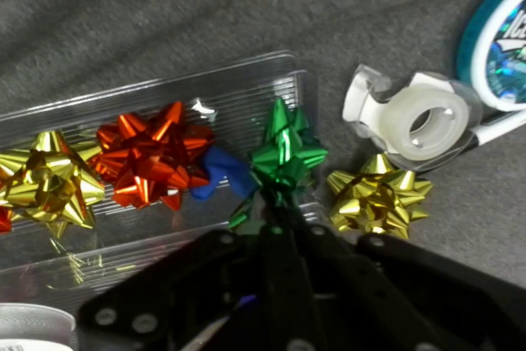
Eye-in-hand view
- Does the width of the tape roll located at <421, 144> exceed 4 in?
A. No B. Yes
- A. No
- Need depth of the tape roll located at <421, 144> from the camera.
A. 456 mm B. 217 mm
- B. 217 mm
